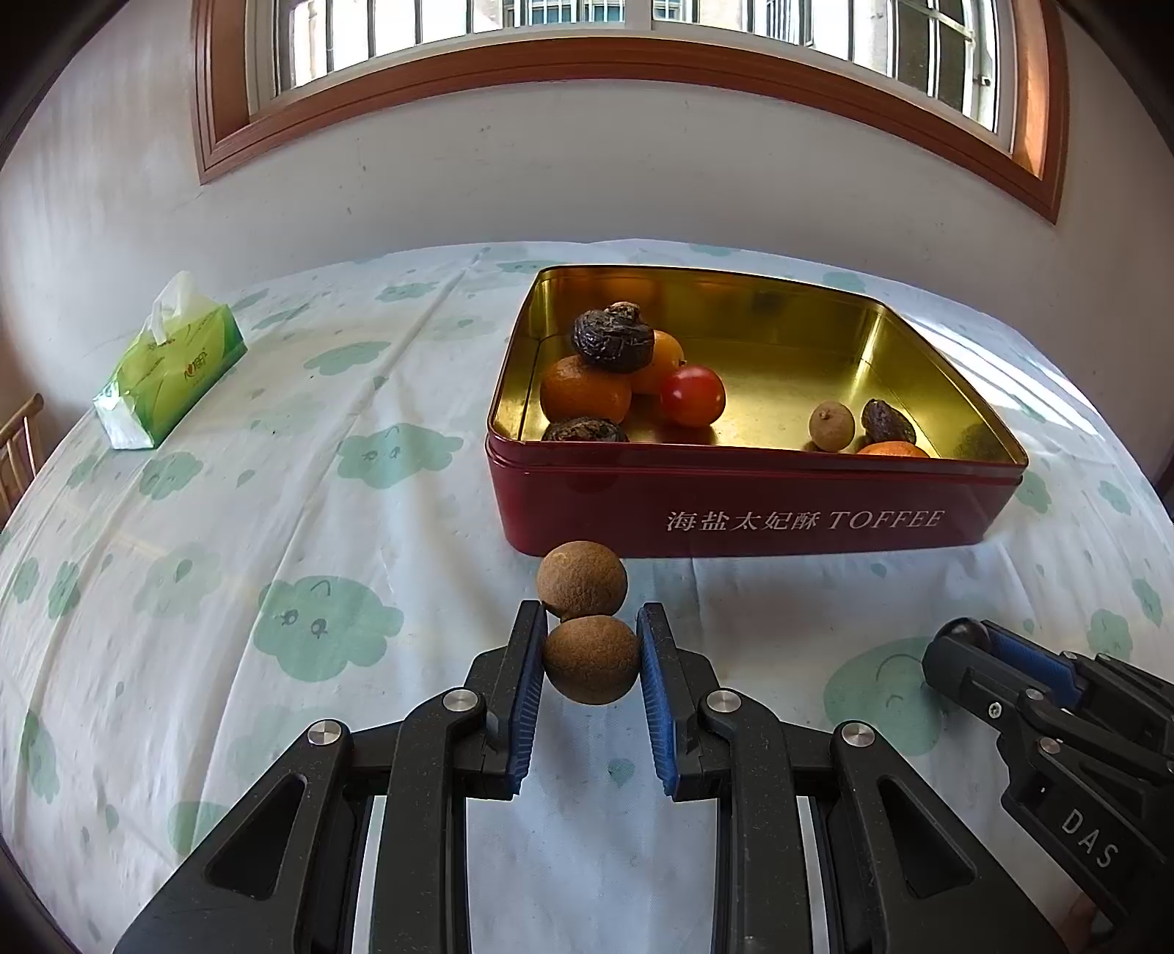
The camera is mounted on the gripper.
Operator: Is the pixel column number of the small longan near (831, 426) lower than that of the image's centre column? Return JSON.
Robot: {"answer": "no"}
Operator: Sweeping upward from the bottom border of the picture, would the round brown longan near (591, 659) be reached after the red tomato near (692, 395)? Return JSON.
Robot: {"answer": "no"}
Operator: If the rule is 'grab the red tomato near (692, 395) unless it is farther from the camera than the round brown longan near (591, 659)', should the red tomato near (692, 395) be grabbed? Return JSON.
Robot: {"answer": "no"}
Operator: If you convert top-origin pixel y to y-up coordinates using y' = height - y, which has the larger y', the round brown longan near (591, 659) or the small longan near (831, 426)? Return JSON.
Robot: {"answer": "the small longan"}
